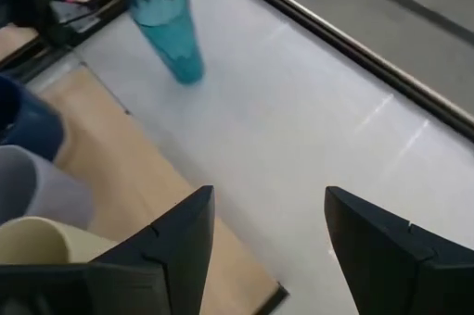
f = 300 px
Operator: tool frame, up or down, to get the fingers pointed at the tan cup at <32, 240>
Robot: Down
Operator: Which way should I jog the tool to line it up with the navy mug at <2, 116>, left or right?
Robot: Left
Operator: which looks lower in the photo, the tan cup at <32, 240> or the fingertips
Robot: The tan cup at <32, 240>
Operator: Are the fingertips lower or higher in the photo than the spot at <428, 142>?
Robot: Lower
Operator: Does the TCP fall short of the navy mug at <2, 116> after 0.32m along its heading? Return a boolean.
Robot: False
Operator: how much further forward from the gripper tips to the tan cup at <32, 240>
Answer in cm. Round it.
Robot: About 8cm
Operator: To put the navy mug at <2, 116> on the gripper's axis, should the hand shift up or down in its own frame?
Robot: Down
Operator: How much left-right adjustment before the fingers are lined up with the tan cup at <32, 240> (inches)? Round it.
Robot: 7in to the left
